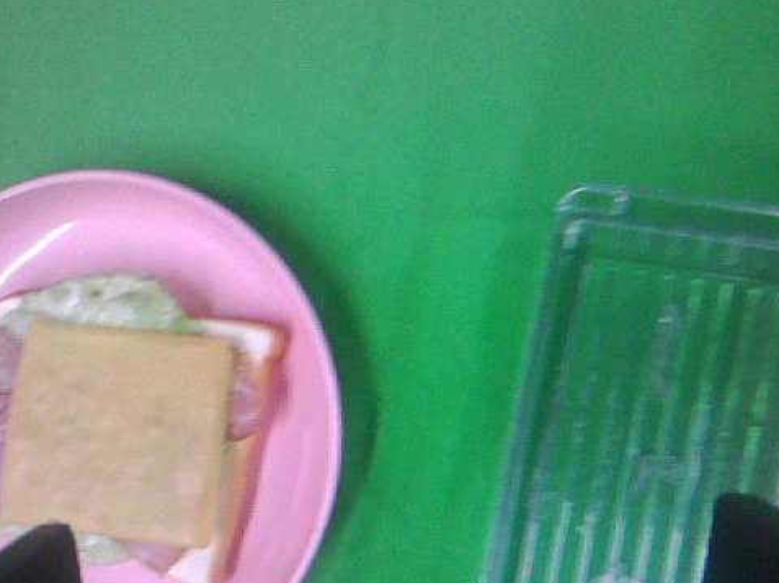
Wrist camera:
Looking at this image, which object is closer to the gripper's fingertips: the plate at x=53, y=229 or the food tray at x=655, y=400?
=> food tray
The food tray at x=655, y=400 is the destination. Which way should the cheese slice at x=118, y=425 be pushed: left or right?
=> right
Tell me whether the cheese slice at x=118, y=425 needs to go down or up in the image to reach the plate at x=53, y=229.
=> up
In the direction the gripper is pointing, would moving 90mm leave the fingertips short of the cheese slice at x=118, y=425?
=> Yes
